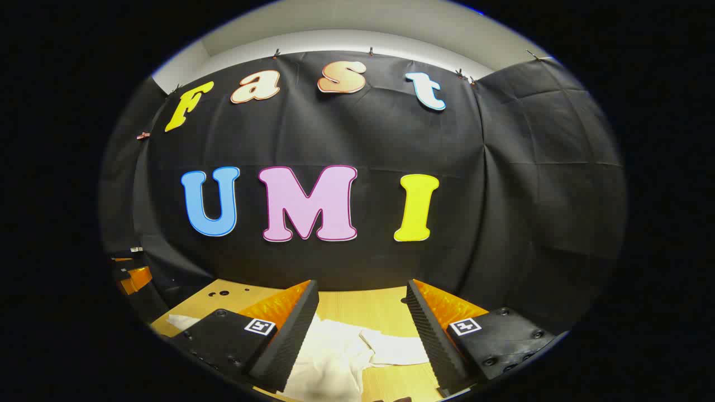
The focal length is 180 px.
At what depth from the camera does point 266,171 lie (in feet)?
2.012

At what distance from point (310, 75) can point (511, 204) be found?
1129 mm

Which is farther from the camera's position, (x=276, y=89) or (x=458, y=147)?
(x=458, y=147)

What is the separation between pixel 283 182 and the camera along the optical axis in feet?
2.092

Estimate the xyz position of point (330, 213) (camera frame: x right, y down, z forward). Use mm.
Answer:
(-105, 34, 665)

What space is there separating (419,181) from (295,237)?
1.853ft

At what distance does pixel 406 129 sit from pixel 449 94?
42.1cm

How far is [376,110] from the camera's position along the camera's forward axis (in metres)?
0.646

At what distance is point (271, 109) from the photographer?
576 millimetres

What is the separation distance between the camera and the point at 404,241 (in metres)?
0.734

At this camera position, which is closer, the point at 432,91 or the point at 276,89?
the point at 276,89

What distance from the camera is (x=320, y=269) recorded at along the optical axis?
712 millimetres

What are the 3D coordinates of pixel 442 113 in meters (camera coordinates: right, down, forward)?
(0.410, -0.507, 0.693)

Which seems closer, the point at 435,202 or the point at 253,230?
the point at 253,230

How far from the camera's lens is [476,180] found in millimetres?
735

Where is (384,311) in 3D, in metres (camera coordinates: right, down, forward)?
(0.103, 0.475, 0.588)

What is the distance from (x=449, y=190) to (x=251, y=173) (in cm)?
84.2

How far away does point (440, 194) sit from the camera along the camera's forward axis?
727 mm

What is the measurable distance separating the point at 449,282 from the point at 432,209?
1.546 feet

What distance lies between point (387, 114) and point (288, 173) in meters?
0.491

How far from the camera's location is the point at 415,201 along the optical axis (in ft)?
2.325
